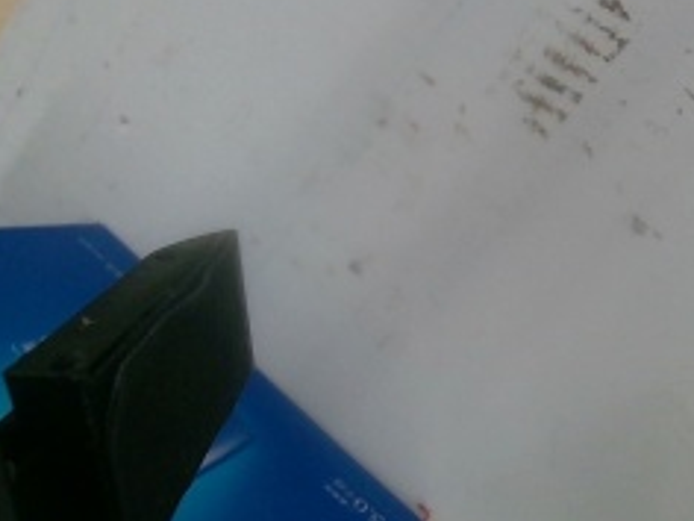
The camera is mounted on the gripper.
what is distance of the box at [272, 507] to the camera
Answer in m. 0.279 m
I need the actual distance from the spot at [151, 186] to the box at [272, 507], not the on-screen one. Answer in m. 0.187 m
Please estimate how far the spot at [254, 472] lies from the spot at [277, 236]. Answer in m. 0.120 m
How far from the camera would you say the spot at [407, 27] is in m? 0.313 m
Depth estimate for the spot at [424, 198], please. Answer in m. 0.320 m
